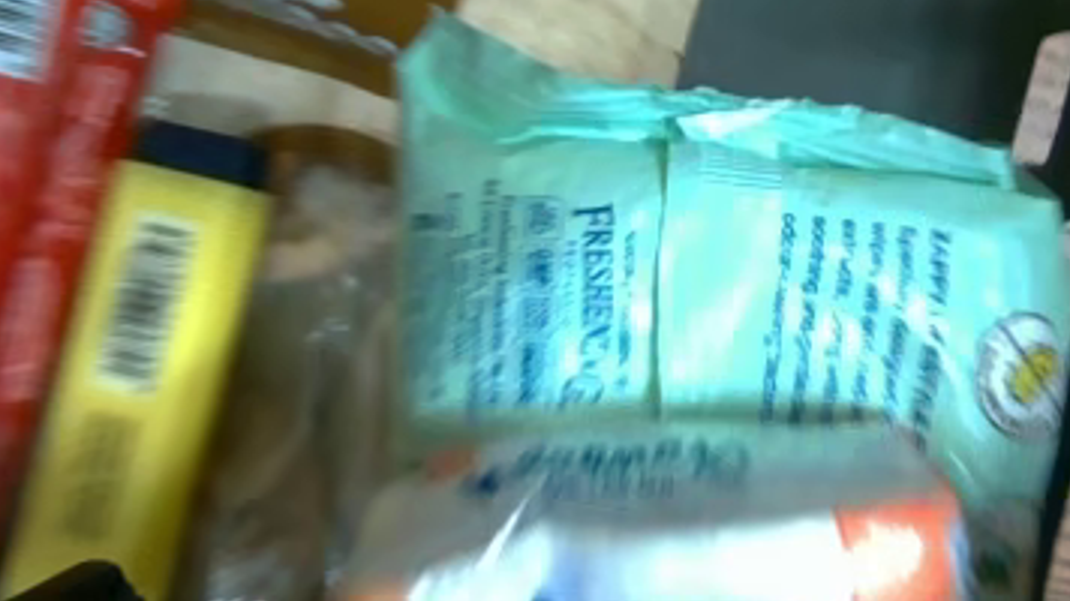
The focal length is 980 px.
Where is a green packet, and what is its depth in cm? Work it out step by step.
Location: (701, 253)
Edges: (407, 226), (1069, 310)
Span in the image = √((1069 - 407)² + (310 - 226)²) = 667 px
Actual span ≈ 7.1 cm
Distance from the camera = focal length · actual span / span in the image = 980 · 7.1 / 667 = 10.4 cm
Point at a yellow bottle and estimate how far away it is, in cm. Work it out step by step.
Location: (187, 208)
Edges: (65, 352), (221, 396)
Span in the image = √((221 - 65)² + (396 - 352)²) = 162 px
Actual span ≈ 2.6 cm
Distance from the camera = focal length · actual span / span in the image = 980 · 2.6 / 162 = 15.7 cm
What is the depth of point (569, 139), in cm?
10.3
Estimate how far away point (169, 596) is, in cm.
16.7
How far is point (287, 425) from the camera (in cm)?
17.4
